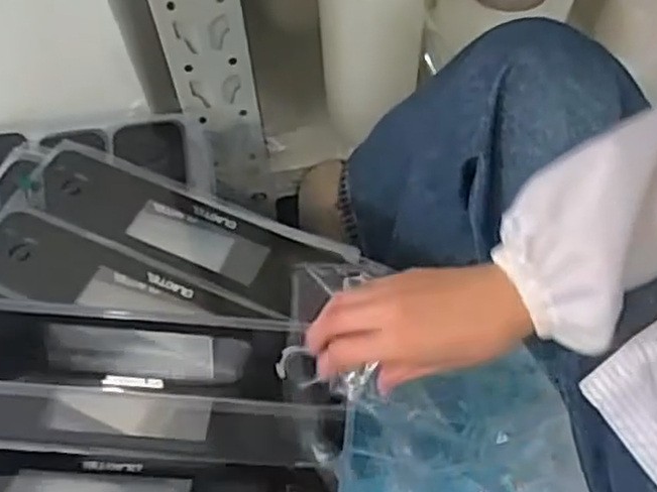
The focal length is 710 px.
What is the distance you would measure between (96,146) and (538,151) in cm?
40.3

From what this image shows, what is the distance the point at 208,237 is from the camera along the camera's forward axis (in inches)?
24.07

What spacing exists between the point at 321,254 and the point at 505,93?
0.663ft

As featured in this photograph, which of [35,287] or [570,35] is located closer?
[570,35]

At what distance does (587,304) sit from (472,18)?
18.59 inches

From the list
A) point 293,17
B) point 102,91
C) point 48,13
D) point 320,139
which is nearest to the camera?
point 48,13

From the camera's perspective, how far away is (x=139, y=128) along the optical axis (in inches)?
27.27

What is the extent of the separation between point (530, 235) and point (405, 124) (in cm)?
28.4

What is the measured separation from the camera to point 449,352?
42.4 centimetres

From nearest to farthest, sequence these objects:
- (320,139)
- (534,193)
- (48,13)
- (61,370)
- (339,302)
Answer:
(534,193), (339,302), (61,370), (48,13), (320,139)

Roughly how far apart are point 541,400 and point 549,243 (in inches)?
16.49

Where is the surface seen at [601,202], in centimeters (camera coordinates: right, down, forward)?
(15.3, -2.5, 38.8)

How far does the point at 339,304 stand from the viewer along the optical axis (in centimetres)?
45.3

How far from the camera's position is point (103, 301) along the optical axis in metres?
0.588

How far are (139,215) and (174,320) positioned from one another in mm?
144

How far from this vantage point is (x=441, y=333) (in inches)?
16.52

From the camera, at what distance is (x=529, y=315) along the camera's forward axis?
1.358 feet

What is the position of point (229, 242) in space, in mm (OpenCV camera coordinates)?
(-84, -3, 608)

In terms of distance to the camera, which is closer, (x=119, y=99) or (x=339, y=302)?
(x=339, y=302)

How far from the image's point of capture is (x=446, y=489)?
762 mm

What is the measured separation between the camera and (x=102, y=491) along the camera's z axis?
20.13 inches

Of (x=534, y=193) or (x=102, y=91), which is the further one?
(x=102, y=91)

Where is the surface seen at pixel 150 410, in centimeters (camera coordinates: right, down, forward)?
(-12.9, 12.0, 52.7)
